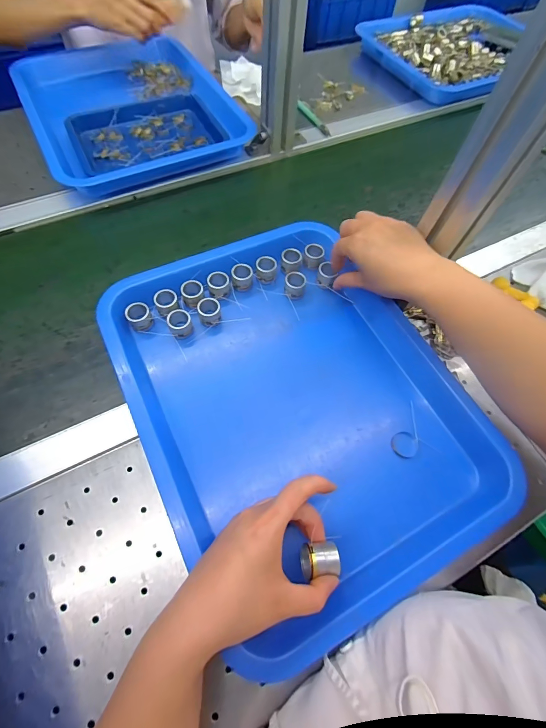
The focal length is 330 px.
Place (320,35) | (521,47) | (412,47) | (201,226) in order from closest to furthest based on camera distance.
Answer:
(521,47) → (201,226) → (412,47) → (320,35)

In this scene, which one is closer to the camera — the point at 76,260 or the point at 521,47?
the point at 521,47

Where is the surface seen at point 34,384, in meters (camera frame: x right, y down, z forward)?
(-0.252, 0.022, 0.352)

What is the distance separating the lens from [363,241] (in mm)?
320

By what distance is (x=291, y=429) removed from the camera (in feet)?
1.118

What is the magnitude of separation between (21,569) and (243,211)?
47.7 cm

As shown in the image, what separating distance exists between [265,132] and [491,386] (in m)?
0.477

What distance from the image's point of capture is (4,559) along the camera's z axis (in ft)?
0.907

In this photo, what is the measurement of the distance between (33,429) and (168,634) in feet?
0.783

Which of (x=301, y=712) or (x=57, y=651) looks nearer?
(x=301, y=712)

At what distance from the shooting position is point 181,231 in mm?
458

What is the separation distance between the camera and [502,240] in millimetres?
484

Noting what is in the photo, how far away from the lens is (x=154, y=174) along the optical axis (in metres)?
0.498

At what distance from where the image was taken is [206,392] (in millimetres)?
345

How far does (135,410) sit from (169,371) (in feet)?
0.201

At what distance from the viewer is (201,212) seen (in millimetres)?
480

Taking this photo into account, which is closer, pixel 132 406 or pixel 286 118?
pixel 132 406

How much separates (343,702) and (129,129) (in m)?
0.710

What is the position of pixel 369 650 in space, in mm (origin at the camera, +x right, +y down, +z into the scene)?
(69, 205, 238)

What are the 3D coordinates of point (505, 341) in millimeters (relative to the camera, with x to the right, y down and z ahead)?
(196, -19, 280)

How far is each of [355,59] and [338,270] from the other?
62.3cm

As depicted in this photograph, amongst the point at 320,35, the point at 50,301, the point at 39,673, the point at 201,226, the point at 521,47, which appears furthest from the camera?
the point at 320,35

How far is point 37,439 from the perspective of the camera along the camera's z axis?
0.325m
